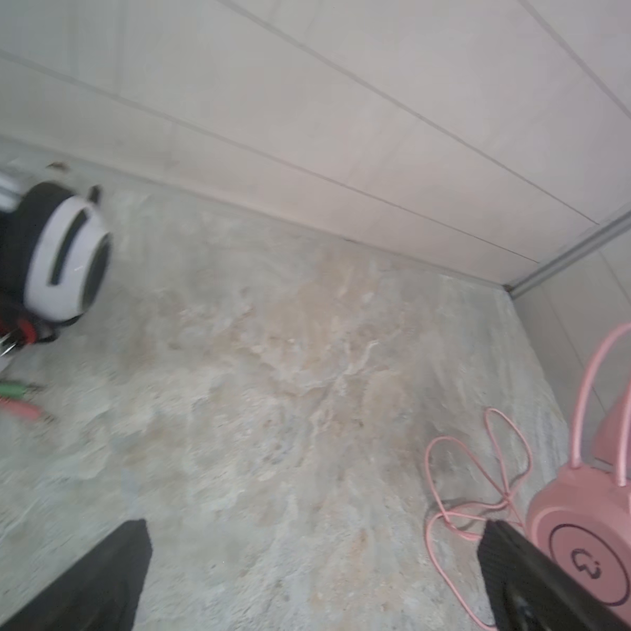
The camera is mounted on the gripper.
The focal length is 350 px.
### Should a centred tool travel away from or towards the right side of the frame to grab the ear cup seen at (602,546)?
towards

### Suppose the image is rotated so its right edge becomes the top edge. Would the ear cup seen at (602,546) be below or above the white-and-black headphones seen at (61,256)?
above

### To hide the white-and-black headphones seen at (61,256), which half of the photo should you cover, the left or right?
left

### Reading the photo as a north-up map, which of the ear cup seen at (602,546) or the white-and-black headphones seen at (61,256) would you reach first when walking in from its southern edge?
the ear cup

